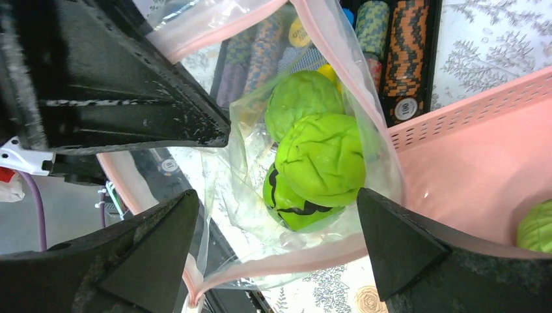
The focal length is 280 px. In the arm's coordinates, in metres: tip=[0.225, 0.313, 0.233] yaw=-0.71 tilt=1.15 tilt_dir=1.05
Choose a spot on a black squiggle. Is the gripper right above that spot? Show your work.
Black squiggle: at (293, 205)
Going straight down, the gripper lands at: (304, 201)
Offset right in the image ≈ -0.018 m
Offset up in the image ≈ 0.000 m
Image right, in the arm's axes = (cos(yaw), sin(yaw)) = (cos(-0.71), sin(-0.71)) = (0.758, -0.652)
Image up, in the arm's axes = (-sin(yaw), cos(yaw)) = (0.652, 0.758)
Move = offset right * image right + offset up * image up = -0.018 * (0.758, -0.652) + 0.000 * (0.652, 0.758) = (-0.014, 0.012) m
Target = tip + move = (0.225, 0.313) + (-0.014, 0.012) = (0.211, 0.325) m
Distance to move = sqrt((-0.014)^2 + 0.012^2) = 0.018 m
Lined up (within 0.02 m)? 0.018 < 0.02, so yes
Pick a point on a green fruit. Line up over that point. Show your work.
Green fruit: at (303, 94)
Going straight down, the gripper lands at: (304, 201)
Offset right in the image ≈ -0.006 m
Offset up in the image ≈ 0.091 m
Image right, in the arm's axes = (cos(yaw), sin(yaw)) = (cos(-0.71), sin(-0.71)) = (0.758, -0.652)
Image up, in the arm's axes = (-sin(yaw), cos(yaw)) = (0.652, 0.758)
Move = offset right * image right + offset up * image up = -0.006 * (0.758, -0.652) + 0.091 * (0.652, 0.758) = (0.055, 0.073) m
Target = tip + move = (0.225, 0.313) + (0.055, 0.073) = (0.280, 0.386) m
Distance to move = sqrt(0.055^2 + 0.073^2) = 0.091 m
Lined up to begin with (within 0.02 m)? 0.091 >= 0.02, so no
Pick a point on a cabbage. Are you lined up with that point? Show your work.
Cabbage: at (321, 160)
Going straight down, the gripper lands at: (304, 201)
Offset right in the image ≈ 0.017 m
Offset up in the image ≈ 0.024 m
Image right, in the arm's axes = (cos(yaw), sin(yaw)) = (cos(-0.71), sin(-0.71)) = (0.758, -0.652)
Image up, in the arm's axes = (-sin(yaw), cos(yaw)) = (0.652, 0.758)
Move = offset right * image right + offset up * image up = 0.017 * (0.758, -0.652) + 0.024 * (0.652, 0.758) = (0.029, 0.007) m
Target = tip + move = (0.225, 0.313) + (0.029, 0.007) = (0.254, 0.320) m
Distance to move = sqrt(0.029^2 + 0.007^2) = 0.030 m
Lined up (within 0.02 m)? 0.030 >= 0.02, so no
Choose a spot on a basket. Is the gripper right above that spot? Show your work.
Basket: at (469, 169)
Going straight down, the gripper lands at: (304, 201)
Offset right in the image ≈ 0.135 m
Offset up in the image ≈ 0.044 m
Image right, in the arm's axes = (cos(yaw), sin(yaw)) = (cos(-0.71), sin(-0.71)) = (0.758, -0.652)
Image up, in the arm's axes = (-sin(yaw), cos(yaw)) = (0.652, 0.758)
Move = offset right * image right + offset up * image up = 0.135 * (0.758, -0.652) + 0.044 * (0.652, 0.758) = (0.131, -0.055) m
Target = tip + move = (0.225, 0.313) + (0.131, -0.055) = (0.356, 0.258) m
Distance to move = sqrt(0.131^2 + (-0.055)^2) = 0.142 m
Lined up (within 0.02 m)? 0.142 >= 0.02, so no
